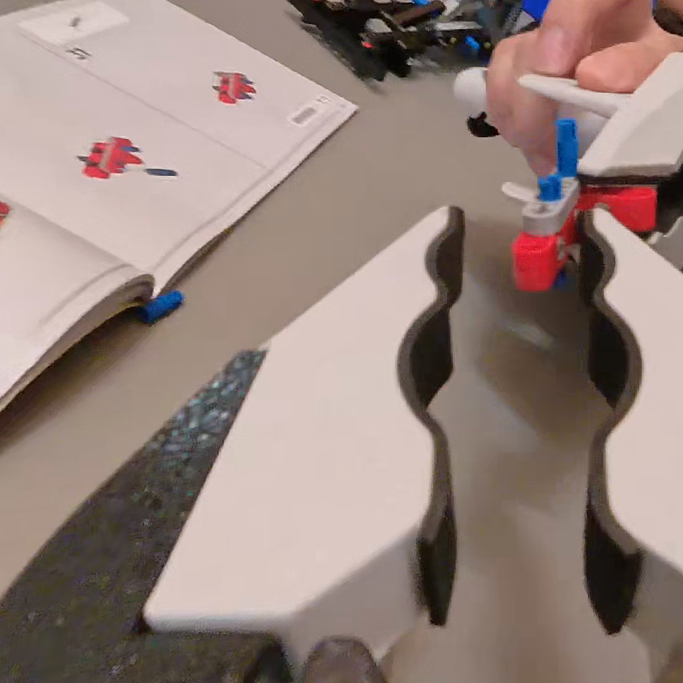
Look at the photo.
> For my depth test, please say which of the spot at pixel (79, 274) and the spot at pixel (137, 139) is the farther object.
The spot at pixel (137, 139)
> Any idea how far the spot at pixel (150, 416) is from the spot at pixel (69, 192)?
3.5 in
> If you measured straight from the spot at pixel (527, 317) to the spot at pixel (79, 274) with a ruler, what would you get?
7.1 in
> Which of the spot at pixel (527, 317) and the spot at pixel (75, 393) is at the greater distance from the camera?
The spot at pixel (527, 317)
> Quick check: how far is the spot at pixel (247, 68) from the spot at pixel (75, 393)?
8.6 in
